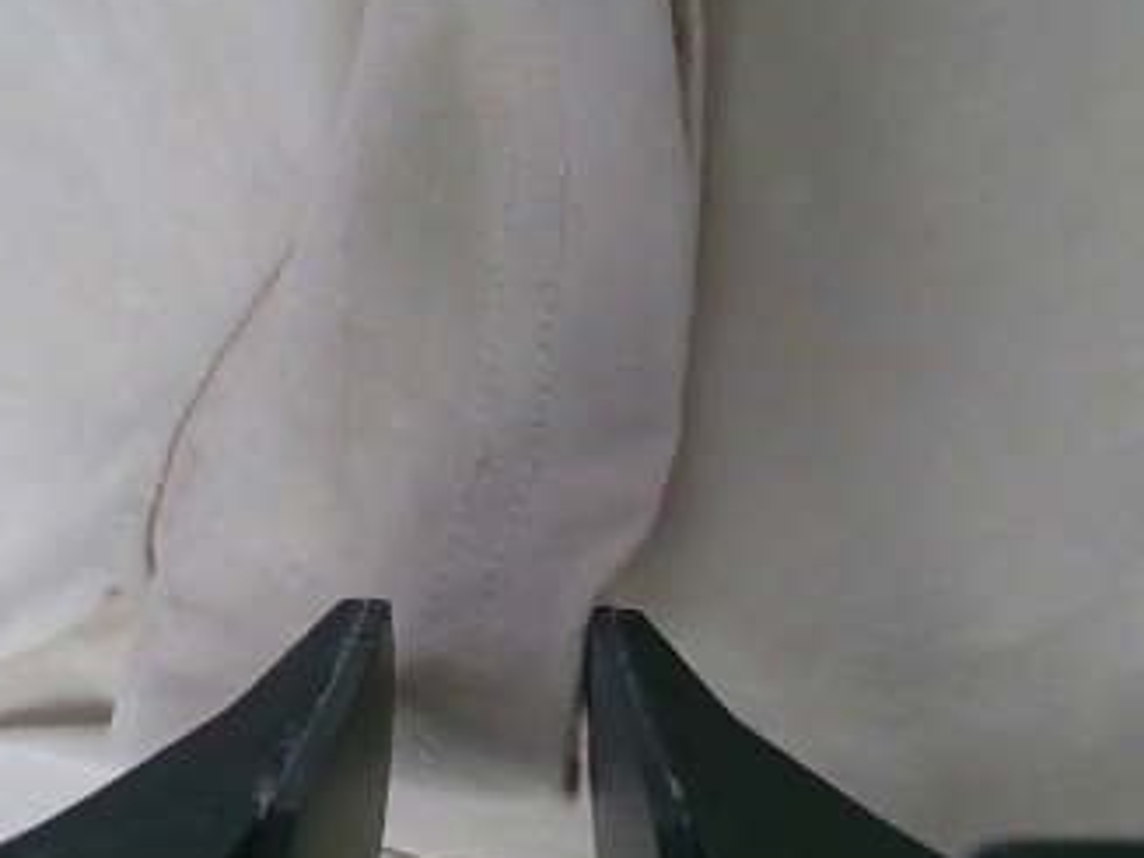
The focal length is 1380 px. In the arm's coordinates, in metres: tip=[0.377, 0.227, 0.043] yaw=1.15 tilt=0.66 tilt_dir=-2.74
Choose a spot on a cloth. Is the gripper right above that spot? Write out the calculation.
Cloth: at (141, 152)
Going straight down, the gripper lands at: (530, 605)
Gap right in the picture ≈ -0.063 m
Gap up in the picture ≈ 0.043 m
Picture right, in the arm's axes = (cos(yaw), sin(yaw)) = (cos(1.15), sin(1.15)) = (0.408, 0.913)
Picture up, in the arm's axes = (-sin(yaw), cos(yaw)) = (-0.913, 0.408)
Move = gap right · picture right + gap up · picture up = -0.063 · (0.408, 0.913) + 0.043 · (-0.913, 0.408) = (-0.065, -0.040) m
New position = tip + move = (0.377, 0.227) + (-0.065, -0.040) = (0.312, 0.187) m
Length of the move = √((-0.065)² + (-0.040)²) = 0.076 m
Lined up (within 0.02 m)? 0.076 ≥ 0.02, so no
